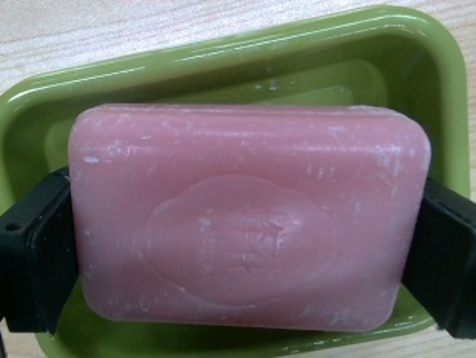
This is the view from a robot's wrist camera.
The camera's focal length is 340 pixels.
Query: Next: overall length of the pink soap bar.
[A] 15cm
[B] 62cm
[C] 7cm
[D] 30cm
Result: C
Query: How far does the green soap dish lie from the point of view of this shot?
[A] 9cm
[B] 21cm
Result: A
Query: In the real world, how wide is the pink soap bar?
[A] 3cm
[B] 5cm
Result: B
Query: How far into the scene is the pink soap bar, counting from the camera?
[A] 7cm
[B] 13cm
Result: A
